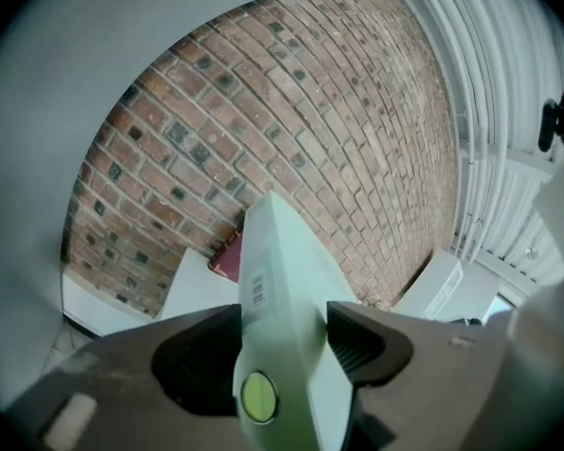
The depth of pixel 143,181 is two hundred ninety millimetres.
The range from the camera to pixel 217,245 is four hundred twenty-four millimetres.
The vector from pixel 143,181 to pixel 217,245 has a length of two hundred sixty-four millimetres.
